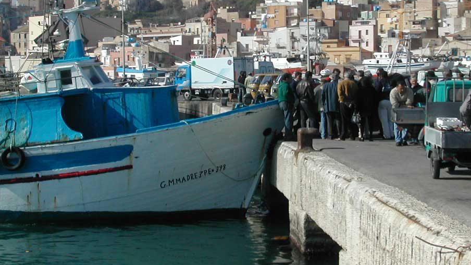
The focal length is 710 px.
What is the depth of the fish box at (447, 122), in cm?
1002.3
